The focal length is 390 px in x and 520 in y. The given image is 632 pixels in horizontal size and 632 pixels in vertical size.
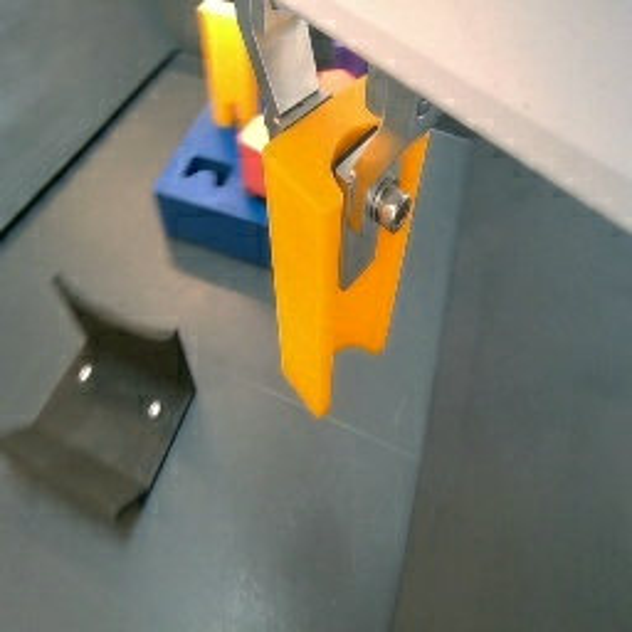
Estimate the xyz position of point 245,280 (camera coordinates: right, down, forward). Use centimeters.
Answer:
(-6.9, -3.0, 42.4)

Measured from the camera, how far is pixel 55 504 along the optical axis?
0.31 m

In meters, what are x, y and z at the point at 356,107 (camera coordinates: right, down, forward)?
(0.017, -0.054, 0.133)

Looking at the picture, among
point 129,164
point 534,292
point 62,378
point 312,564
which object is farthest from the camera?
point 129,164

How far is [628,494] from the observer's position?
210 millimetres

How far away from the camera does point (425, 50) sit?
7.0 centimetres

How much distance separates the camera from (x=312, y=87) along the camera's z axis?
13.6 centimetres

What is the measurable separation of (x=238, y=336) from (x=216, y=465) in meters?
0.10

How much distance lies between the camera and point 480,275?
391mm

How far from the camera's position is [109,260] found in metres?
0.43

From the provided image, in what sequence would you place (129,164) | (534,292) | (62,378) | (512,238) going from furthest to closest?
1. (129,164)
2. (512,238)
3. (62,378)
4. (534,292)

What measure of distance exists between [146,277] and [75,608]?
24.0 cm

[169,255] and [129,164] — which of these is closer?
[169,255]

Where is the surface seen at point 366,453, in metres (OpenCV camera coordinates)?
(0.051, 0.090, 0.338)

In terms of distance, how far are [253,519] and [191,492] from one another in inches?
2.16

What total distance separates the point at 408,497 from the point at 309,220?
0.832 feet

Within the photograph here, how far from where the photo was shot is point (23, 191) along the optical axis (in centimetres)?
45.7

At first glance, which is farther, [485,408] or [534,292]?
[534,292]

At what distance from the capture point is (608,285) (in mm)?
281

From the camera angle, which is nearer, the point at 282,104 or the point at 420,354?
the point at 282,104

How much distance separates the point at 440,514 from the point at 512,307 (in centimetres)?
15.1

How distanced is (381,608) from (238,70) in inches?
16.15

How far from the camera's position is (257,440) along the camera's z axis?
341mm
